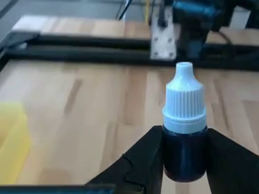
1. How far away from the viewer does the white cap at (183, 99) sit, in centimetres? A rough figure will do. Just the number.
8
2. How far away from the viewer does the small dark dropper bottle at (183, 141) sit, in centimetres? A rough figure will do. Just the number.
9
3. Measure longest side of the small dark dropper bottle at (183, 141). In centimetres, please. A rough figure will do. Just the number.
5
